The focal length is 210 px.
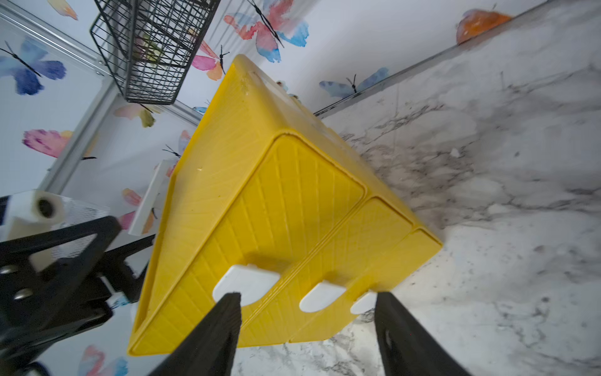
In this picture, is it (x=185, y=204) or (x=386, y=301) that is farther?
(x=185, y=204)

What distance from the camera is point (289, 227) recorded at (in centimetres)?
12.6

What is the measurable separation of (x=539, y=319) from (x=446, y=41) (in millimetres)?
339

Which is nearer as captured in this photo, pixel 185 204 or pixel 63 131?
pixel 185 204

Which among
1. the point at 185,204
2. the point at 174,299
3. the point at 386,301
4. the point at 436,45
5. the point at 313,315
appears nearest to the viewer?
the point at 386,301

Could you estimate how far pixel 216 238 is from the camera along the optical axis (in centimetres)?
11.4

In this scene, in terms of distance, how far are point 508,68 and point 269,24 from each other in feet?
1.148

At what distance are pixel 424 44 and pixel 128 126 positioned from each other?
708 mm

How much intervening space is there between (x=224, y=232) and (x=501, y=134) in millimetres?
286

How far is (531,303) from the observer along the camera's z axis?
16.9 cm

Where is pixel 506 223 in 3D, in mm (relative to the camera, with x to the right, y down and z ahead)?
(191, 32, 195)

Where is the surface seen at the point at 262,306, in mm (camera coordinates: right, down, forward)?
(-31, 88, 166)

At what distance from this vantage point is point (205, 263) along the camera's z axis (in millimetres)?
121

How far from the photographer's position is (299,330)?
0.725ft

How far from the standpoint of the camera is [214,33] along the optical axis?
407 mm

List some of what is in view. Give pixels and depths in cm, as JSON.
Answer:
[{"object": "white drawer handles", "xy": [246, 283], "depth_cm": 13.5}]

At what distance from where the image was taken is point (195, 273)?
0.123 metres

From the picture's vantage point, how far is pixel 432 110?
290mm
